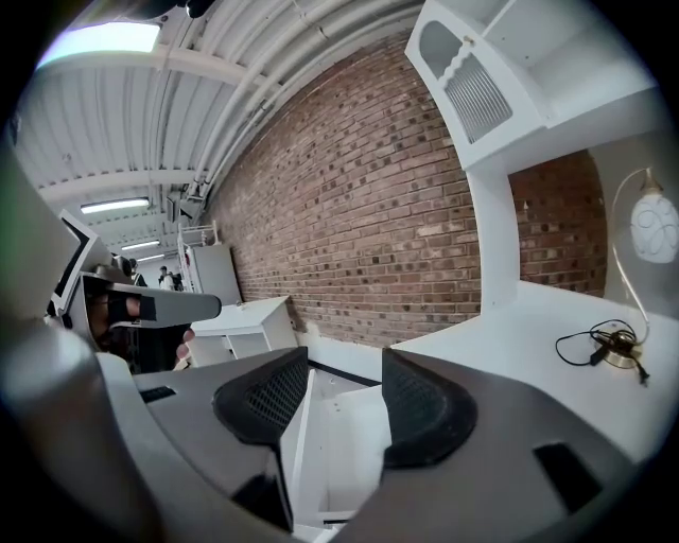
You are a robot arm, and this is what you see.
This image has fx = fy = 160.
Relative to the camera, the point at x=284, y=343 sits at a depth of 46 in.
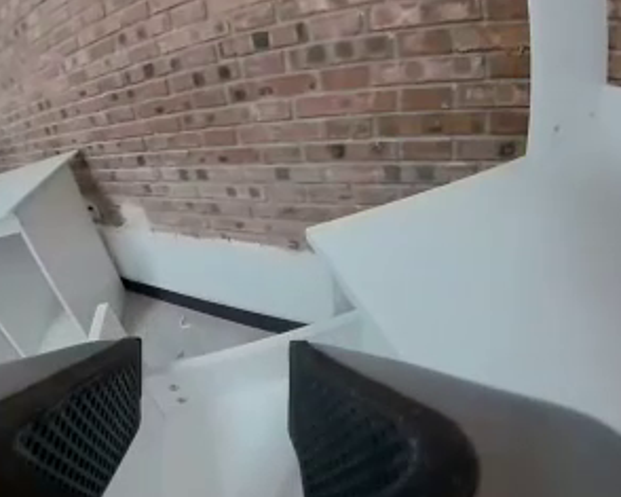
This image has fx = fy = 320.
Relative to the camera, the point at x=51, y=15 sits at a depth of 27 in.
